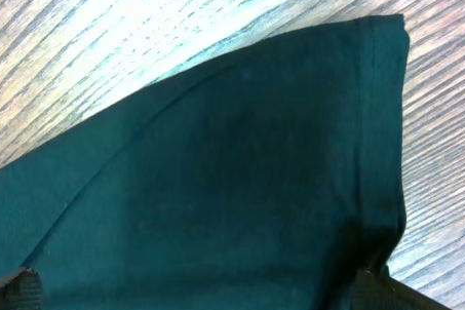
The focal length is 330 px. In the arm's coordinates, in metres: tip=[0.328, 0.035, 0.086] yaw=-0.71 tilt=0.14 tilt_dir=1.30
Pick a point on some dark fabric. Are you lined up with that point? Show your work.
Dark fabric: at (211, 199)
Where the gripper would land: (207, 176)
Offset right in the picture ≈ 0.003 m
Offset up in the picture ≈ -0.014 m
Picture right, in the arm's axes = (cos(yaw), sin(yaw)) = (cos(-0.71), sin(-0.71)) = (0.758, -0.652)
Picture up, in the arm's axes = (-sin(yaw), cos(yaw)) = (0.652, 0.758)
Move = offset right · picture right + offset up · picture up = 0.003 · (0.758, -0.652) + (-0.014) · (0.652, 0.758) = (-0.007, -0.013) m
Target = tip + move = (0.328, 0.035) + (-0.007, -0.013) = (0.321, 0.022) m
Length of the move = √((-0.007)² + (-0.013)²) = 0.015 m
Lined up (within 0.02 m)? 0.015 < 0.02, so yes
